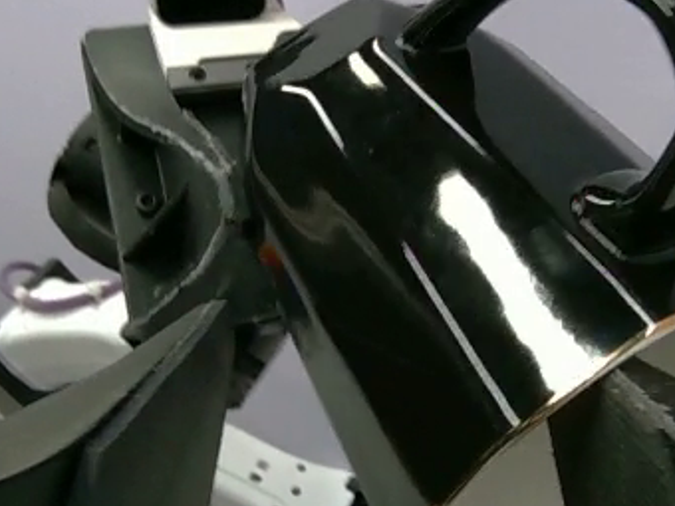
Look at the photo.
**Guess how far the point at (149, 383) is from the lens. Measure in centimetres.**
11 cm

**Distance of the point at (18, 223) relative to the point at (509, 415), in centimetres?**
72 cm

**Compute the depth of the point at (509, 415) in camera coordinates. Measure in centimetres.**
11 cm

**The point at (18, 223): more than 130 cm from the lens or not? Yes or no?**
no

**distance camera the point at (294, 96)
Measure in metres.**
0.16 m

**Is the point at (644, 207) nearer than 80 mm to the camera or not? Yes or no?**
no

